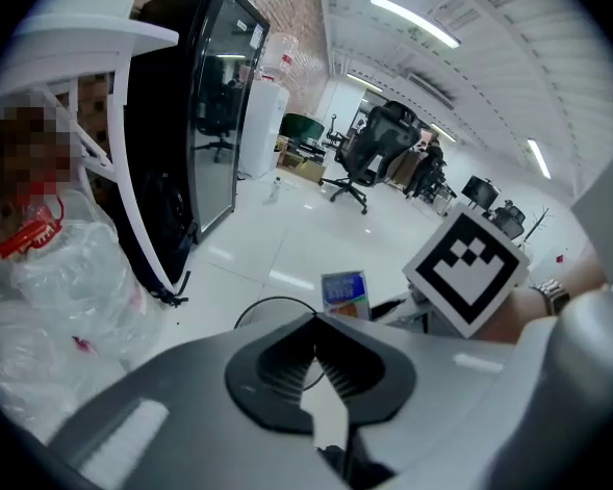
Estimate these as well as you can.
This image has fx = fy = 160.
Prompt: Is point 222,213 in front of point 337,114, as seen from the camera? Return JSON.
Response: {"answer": true}

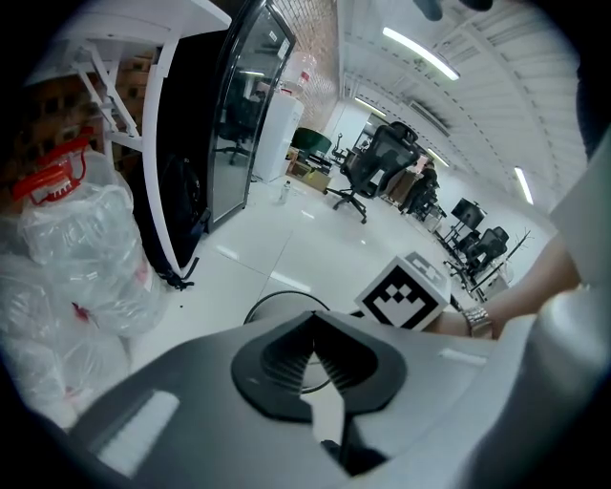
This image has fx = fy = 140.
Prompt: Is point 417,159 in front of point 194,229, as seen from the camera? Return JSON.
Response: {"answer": false}

